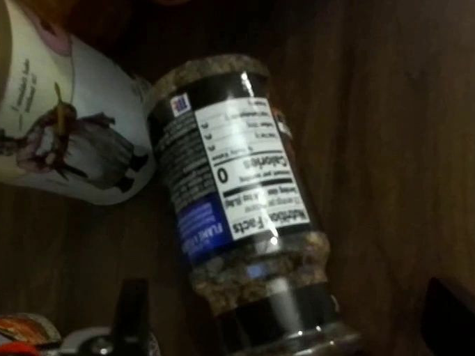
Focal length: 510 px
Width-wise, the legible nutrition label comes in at 2.7 cm.
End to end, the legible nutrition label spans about 4.7 cm.
